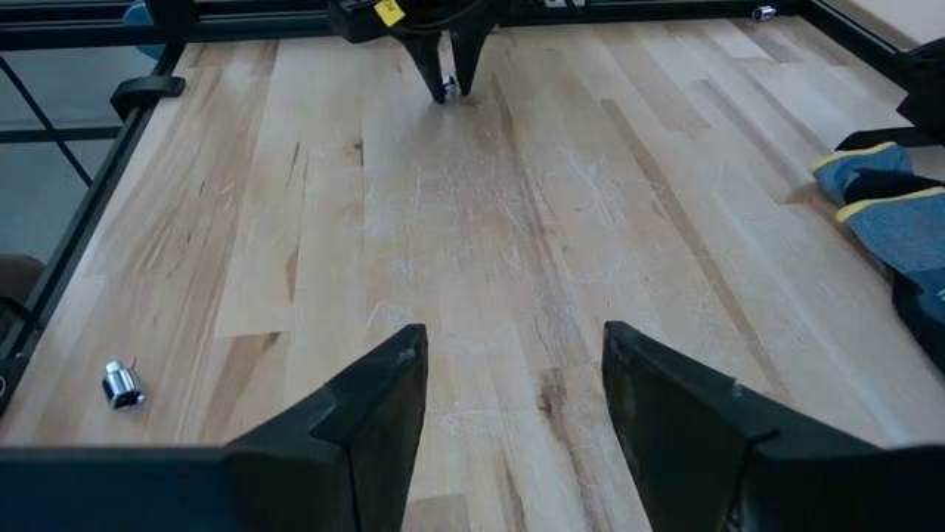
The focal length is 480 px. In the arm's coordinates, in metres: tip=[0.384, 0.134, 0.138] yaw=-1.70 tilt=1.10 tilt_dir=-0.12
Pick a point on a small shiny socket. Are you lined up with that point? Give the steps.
Small shiny socket: pixel (120, 383)
Going straight down, the gripper lands at: (501, 525)
Offset right in the picture ≈ -0.198 m
Offset up in the picture ≈ 0.063 m
Picture right, in the arm's axes = (cos(yaw), sin(yaw)) = (cos(-1.70), sin(-1.70)) = (-0.129, -0.992)
Picture up, in the arm's axes = (-sin(yaw), cos(yaw)) = (0.992, -0.129)
Move = offset right × picture right + offset up × picture up = -0.198 × (-0.129, -0.992) + 0.063 × (0.992, -0.129) = (0.088, 0.188) m
New position = tip + move = (0.384, 0.134) + (0.088, 0.188) = (0.472, 0.322) m
Distance to move = √(0.088² + 0.188²) = 0.208 m
Lined up (within 0.02 m)? 0.208 ≥ 0.02, so no
